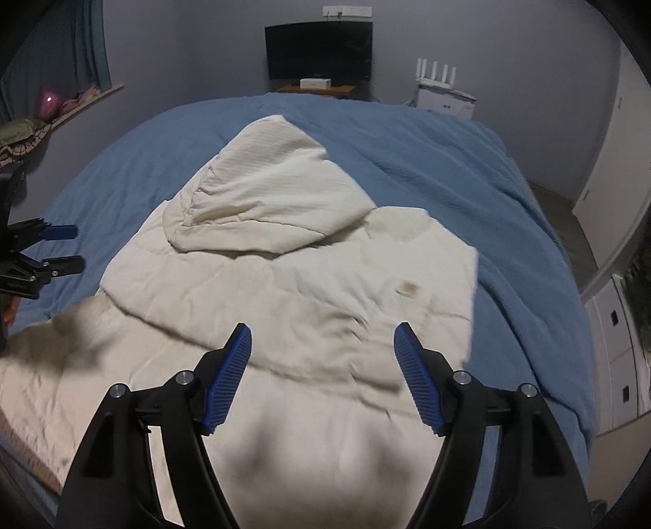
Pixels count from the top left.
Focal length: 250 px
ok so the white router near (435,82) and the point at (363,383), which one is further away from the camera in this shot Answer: The white router near (435,82).
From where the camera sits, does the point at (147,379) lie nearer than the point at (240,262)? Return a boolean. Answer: True
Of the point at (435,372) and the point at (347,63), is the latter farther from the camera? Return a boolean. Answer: True
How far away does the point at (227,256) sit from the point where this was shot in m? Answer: 0.295 metres.
